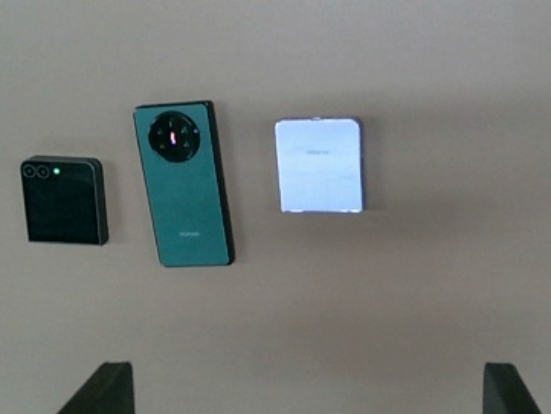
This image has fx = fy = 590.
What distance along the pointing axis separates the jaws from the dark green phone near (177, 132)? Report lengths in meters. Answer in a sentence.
The forward offset of the dark green phone near (177, 132) from the gripper's fingertips along the tool axis is 0.366m.
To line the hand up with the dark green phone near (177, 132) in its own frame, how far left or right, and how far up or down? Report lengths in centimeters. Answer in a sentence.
To line the gripper up with the dark green phone near (177, 132) in its own frame, it should move 14.0cm to the left and 4.9cm up.
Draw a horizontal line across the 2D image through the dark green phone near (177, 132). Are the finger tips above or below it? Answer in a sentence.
In the 2D image, the finger tips are below the dark green phone near (177, 132).
